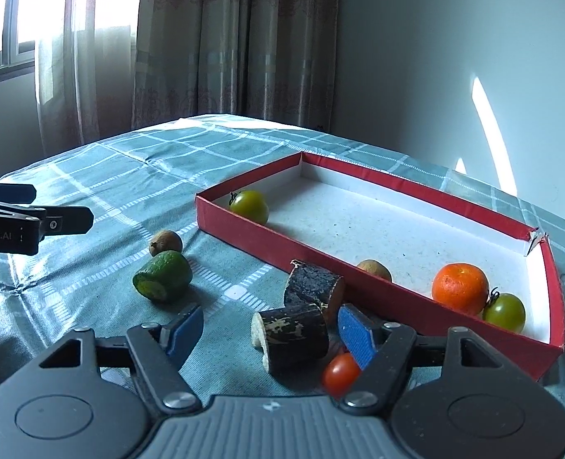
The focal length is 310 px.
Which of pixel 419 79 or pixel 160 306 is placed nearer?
pixel 160 306

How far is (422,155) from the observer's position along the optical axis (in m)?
1.055

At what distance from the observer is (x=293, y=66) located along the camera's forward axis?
112.7 centimetres

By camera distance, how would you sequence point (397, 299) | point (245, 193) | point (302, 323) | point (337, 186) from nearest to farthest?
point (302, 323), point (397, 299), point (245, 193), point (337, 186)

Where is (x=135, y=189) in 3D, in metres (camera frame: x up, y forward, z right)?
(0.050, 0.344, -0.178)

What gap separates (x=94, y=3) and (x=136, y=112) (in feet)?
1.310

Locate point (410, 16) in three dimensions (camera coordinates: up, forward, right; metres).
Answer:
(0.790, 0.871, 0.481)

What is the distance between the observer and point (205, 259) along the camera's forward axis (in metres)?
0.243

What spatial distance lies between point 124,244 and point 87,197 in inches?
5.20

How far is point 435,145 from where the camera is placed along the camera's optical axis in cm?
100.2

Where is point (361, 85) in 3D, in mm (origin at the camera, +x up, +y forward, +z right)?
(593, 1149, 327)

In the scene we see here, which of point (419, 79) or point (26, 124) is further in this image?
point (419, 79)

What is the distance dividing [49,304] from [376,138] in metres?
1.233

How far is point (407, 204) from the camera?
33.6 cm

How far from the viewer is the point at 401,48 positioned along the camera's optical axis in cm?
95.9

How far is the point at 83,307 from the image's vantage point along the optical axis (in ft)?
0.587

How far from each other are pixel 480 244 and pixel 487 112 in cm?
80.2

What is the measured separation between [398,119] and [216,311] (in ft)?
3.689

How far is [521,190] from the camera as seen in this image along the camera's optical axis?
781 mm

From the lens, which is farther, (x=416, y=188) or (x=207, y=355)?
(x=416, y=188)

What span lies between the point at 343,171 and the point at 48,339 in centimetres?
34.8

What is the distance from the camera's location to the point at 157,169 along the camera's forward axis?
40.1cm

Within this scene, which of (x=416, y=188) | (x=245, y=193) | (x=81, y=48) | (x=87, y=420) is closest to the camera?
(x=87, y=420)
